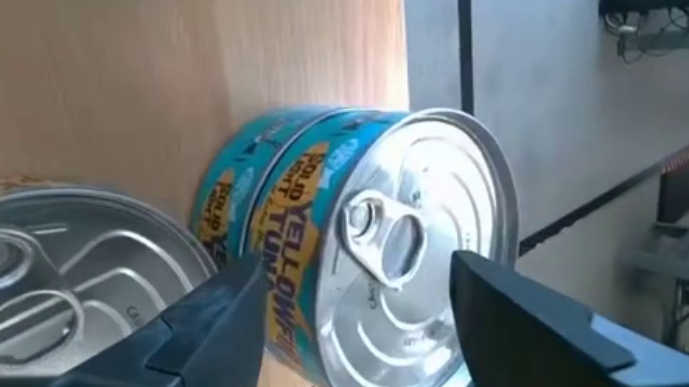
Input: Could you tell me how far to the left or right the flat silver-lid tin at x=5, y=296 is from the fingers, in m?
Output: 0.073 m to the left.
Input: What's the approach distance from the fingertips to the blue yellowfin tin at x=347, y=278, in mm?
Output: 8 mm.
